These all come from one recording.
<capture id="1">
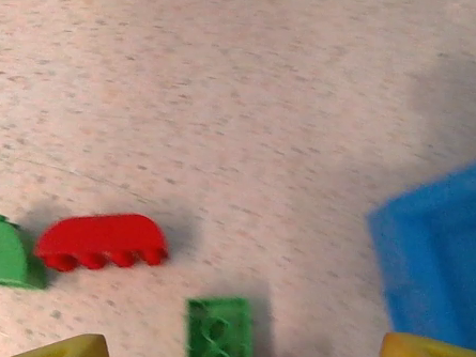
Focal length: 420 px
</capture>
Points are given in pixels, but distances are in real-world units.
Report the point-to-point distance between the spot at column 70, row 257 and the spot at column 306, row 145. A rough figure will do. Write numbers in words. One hundred fifty-five millimetres
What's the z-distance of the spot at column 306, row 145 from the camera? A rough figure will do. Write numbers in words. Two hundred seventy millimetres
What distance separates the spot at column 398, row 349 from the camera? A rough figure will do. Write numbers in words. Eighty-one millimetres
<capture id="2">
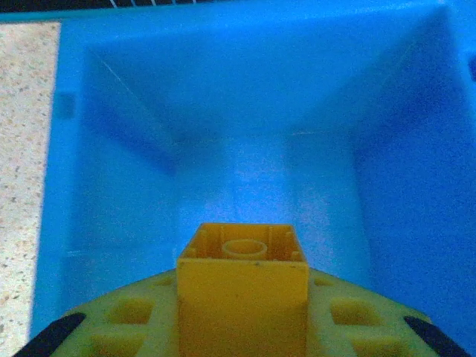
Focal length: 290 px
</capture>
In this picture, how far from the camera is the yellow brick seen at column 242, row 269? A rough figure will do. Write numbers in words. Sixty-five millimetres
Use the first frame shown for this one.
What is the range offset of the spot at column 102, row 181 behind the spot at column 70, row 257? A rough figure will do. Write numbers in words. Thirty-five millimetres
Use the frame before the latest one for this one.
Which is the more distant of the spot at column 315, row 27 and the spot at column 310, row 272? The spot at column 315, row 27
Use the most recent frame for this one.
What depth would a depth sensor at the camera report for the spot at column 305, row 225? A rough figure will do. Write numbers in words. One hundred ninety-two millimetres
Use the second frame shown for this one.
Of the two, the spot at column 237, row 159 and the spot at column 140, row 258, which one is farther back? The spot at column 237, row 159
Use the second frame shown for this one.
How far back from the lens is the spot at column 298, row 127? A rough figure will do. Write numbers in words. One hundred ninety-one millimetres
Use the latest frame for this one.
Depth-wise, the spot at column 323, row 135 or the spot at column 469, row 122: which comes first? The spot at column 469, row 122
